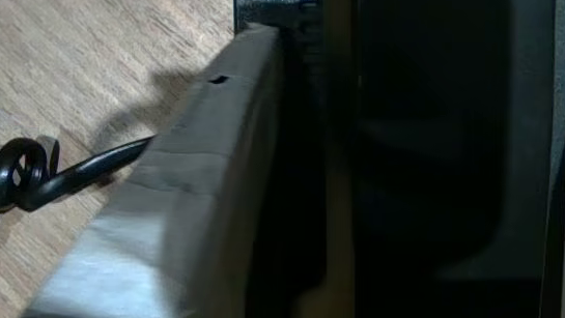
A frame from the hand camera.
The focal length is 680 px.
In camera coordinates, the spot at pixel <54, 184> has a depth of 18.0 centimetres.
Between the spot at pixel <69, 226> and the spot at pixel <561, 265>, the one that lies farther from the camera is the spot at pixel <69, 226>.
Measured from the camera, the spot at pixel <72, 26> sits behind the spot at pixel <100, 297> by 10.2 centimetres.
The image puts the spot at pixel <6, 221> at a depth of 18.7 centimetres.
